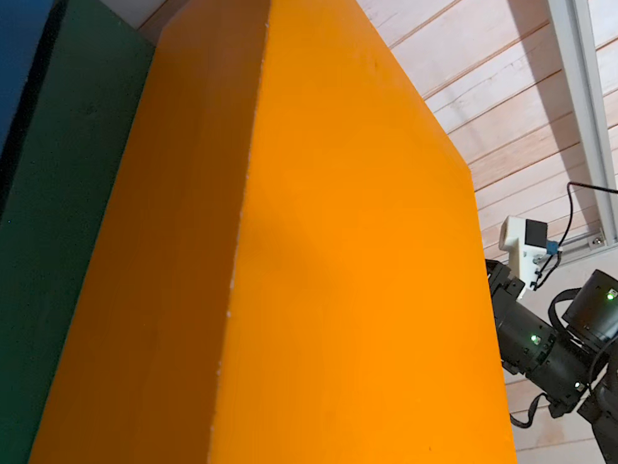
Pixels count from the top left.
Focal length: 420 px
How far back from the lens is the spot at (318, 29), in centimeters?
25.0 cm
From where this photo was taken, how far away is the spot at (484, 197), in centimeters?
63.0 cm
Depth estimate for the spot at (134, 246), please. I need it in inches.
8.4 in
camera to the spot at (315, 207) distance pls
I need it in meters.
0.190 m
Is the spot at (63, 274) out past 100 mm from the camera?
yes
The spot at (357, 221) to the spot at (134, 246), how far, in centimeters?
9.9 cm
